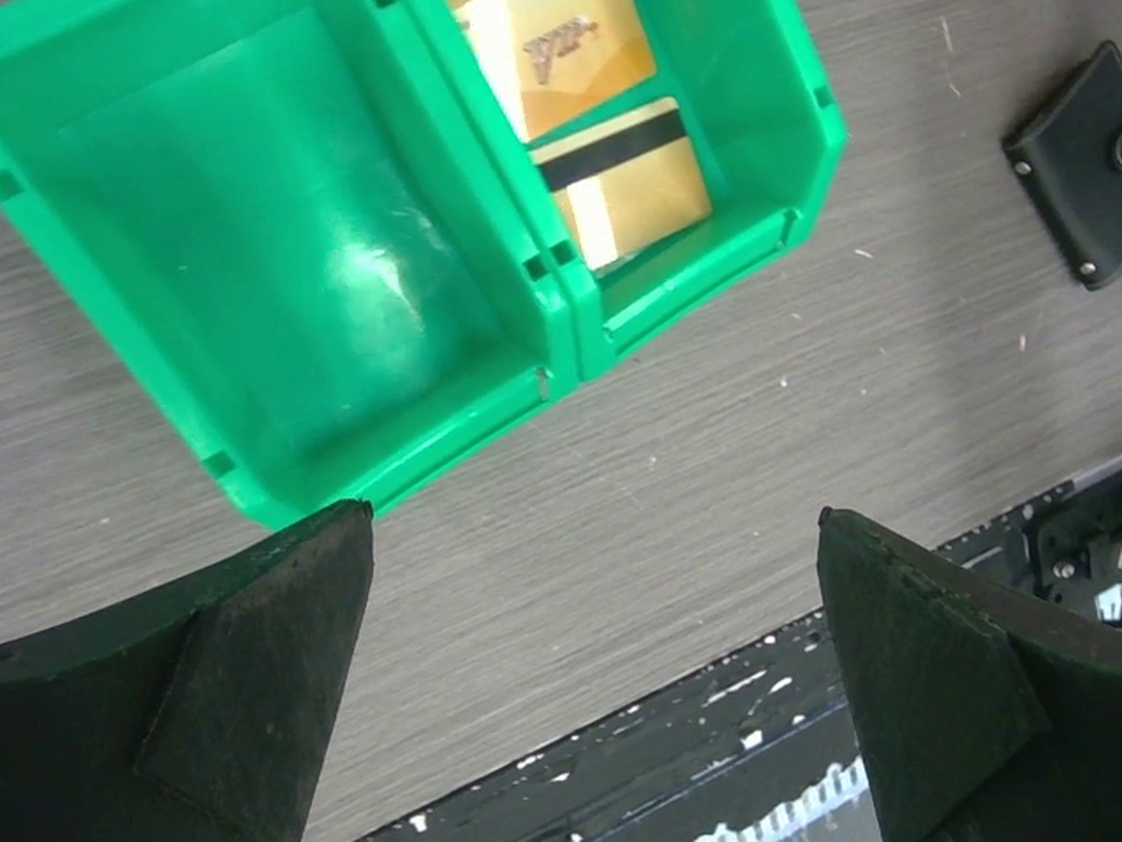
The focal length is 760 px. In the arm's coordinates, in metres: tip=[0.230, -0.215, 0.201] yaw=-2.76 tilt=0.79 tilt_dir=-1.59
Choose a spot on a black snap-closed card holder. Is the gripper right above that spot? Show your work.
Black snap-closed card holder: pixel (1085, 154)
Going straight down, the gripper lands at: (456, 417)
Gap right in the picture ≈ 0.338 m
Gap up in the picture ≈ 0.118 m
Picture right, in the arm's axes = (cos(yaw), sin(yaw)) = (cos(-2.76), sin(-2.76)) = (-0.928, -0.372)
Picture up, in the arm's axes = (-sin(yaw), cos(yaw)) = (0.372, -0.928)
Move = gap right × picture right + gap up × picture up = 0.338 × (-0.928, -0.372) + 0.118 × (0.372, -0.928) = (-0.270, -0.235) m
Target = tip + move = (0.230, -0.215) + (-0.270, -0.235) = (-0.040, -0.450) m
Length of the move = √((-0.270)² + (-0.235)²) = 0.358 m
Lined up (within 0.02 m)? 0.358 ≥ 0.02, so no
